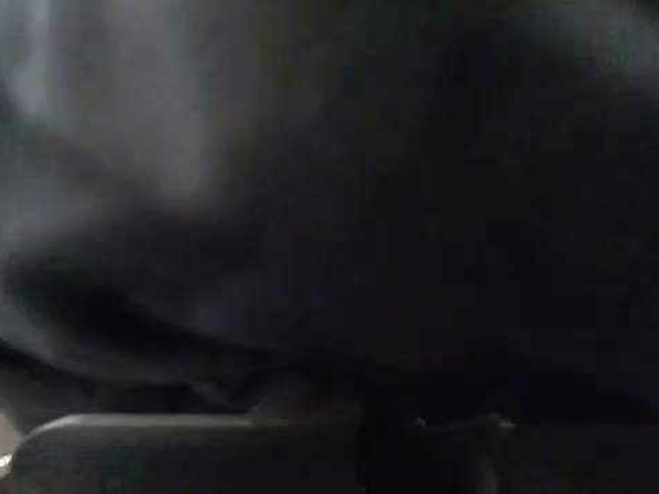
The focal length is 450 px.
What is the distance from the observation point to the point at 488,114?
5.2 centimetres

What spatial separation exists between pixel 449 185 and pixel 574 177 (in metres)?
0.015

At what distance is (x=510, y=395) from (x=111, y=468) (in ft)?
0.165

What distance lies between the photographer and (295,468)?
36mm

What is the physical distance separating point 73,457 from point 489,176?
1.98 inches

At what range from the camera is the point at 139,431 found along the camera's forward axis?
0.033m

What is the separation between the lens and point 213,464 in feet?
0.113

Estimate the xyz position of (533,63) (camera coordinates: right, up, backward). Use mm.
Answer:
(23, 21, -50)

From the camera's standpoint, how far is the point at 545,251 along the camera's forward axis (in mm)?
55

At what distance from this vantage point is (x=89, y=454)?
0.112 ft

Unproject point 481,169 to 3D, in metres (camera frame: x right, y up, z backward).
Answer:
(0.018, 0.009, -0.053)

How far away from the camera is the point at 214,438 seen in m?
0.036

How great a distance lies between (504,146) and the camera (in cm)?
5.3

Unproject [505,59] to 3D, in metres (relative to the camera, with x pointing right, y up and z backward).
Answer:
(0.020, 0.021, -0.050)

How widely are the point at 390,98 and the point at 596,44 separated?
0.075ft

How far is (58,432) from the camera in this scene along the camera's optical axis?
35 millimetres
